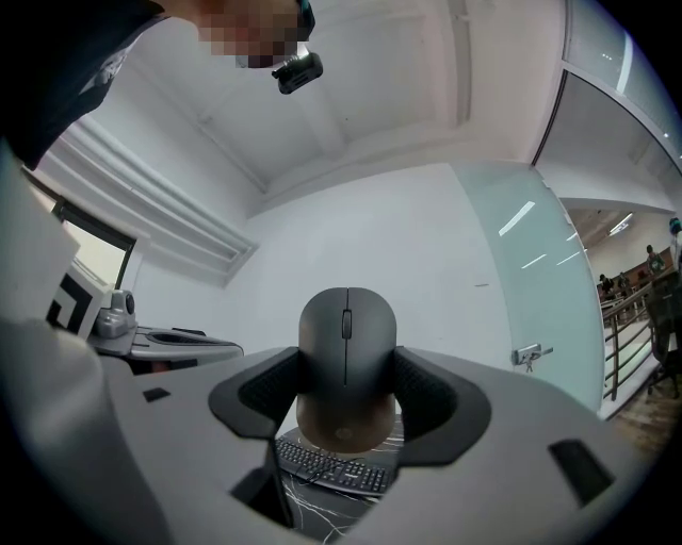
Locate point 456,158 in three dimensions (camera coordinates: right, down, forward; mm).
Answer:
(1139, -1123, 1235)

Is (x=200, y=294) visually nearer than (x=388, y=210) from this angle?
No

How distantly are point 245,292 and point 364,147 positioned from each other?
6.691 feet

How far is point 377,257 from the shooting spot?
3.350ft

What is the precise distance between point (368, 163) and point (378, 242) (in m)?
1.092

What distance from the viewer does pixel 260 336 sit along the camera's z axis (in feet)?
3.796

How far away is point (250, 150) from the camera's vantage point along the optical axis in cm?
165.0

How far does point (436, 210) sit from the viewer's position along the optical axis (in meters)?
0.973

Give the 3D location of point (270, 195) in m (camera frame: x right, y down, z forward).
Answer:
(-1.006, -1.009, 1.976)

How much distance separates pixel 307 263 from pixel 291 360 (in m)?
1.144

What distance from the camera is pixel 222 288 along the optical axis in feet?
5.108

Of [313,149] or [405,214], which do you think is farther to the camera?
[313,149]

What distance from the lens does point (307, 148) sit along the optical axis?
5.675 ft

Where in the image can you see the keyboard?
[331,465]

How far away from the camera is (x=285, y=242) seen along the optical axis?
138.0 cm

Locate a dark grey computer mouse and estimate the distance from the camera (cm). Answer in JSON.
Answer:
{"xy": [347, 340], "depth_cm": 9.6}

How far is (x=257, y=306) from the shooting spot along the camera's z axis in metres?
1.266

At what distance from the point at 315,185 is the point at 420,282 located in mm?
1520

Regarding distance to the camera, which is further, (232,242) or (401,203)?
(232,242)
